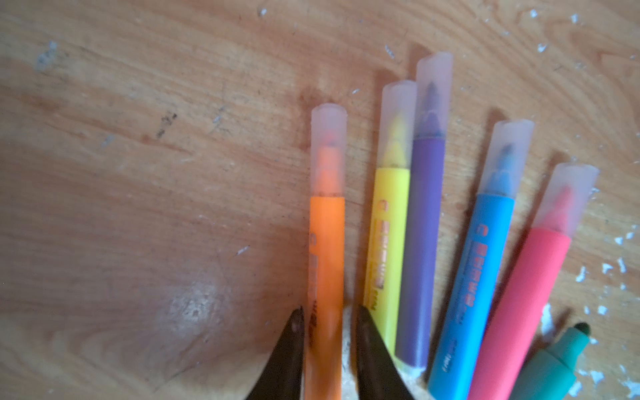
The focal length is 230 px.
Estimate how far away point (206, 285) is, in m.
0.097
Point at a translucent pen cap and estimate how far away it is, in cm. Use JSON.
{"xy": [505, 161], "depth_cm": 10.6}
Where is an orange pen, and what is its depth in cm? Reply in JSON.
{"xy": [323, 346], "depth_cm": 9.0}
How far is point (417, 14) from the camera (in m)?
0.112
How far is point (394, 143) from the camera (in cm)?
9.8
